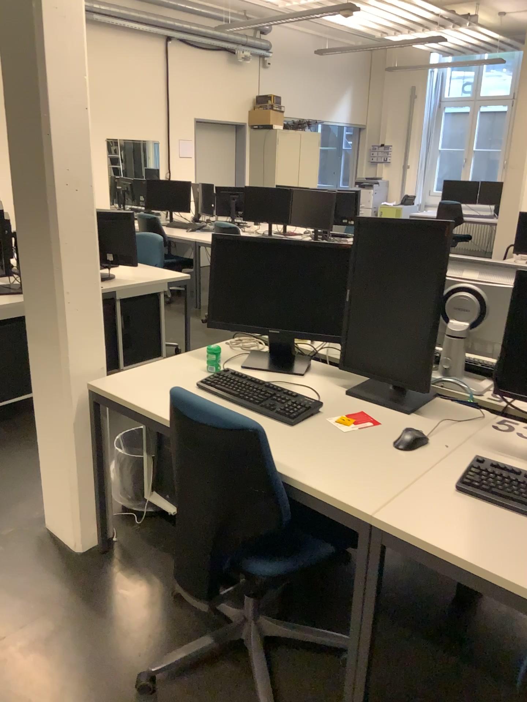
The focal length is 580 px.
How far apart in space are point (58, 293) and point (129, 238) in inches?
86.5

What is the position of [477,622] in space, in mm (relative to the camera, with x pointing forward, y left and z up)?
(2061, -759, -985)

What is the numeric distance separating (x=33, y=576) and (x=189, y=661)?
73 centimetres

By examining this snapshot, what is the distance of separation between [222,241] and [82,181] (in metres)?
0.57

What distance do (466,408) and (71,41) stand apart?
5.75ft

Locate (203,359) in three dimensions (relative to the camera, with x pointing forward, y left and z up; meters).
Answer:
(2.34, 0.24, -0.06)

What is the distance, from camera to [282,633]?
5.88 ft

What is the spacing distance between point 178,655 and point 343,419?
91 cm

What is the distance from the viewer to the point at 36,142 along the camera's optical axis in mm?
1918

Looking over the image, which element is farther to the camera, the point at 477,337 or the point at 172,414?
the point at 477,337

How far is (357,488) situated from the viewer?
4.92 ft

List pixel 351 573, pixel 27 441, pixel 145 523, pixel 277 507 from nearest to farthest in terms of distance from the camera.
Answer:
pixel 277 507 < pixel 351 573 < pixel 145 523 < pixel 27 441

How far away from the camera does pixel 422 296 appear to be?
1895 millimetres

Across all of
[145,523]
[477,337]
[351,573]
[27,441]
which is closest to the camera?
[351,573]

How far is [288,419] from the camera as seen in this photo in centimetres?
184

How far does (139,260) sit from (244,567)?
10.0 ft

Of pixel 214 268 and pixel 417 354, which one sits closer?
pixel 417 354

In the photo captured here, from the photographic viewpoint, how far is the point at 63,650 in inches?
73.6

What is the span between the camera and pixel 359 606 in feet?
4.85

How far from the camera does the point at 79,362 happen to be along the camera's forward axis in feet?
6.93

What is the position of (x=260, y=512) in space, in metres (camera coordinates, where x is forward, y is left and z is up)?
(1.48, 0.00, -0.43)

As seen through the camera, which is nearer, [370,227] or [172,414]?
[172,414]

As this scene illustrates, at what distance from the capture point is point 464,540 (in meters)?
1.30
